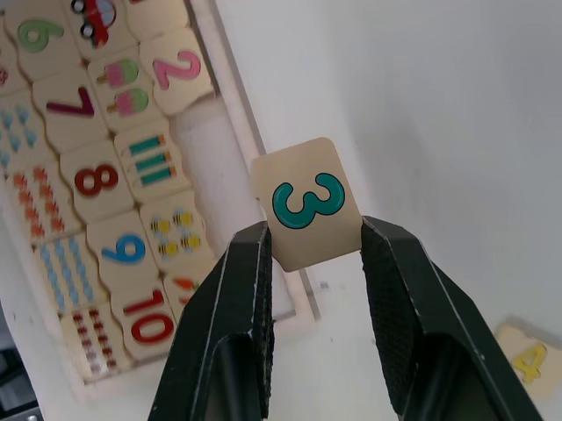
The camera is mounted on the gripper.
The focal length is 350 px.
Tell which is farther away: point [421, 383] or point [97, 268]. Of point [421, 383] and point [97, 268], the more distant from the viewpoint is point [97, 268].
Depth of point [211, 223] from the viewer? From the viewpoint of this photo, point [211, 223] is 6.6 inches away.
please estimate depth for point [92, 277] The distance from the camera to point [92, 277] is 6.6 inches.
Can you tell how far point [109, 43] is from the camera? The distance between the lens and point [109, 43] is 6.2 inches.
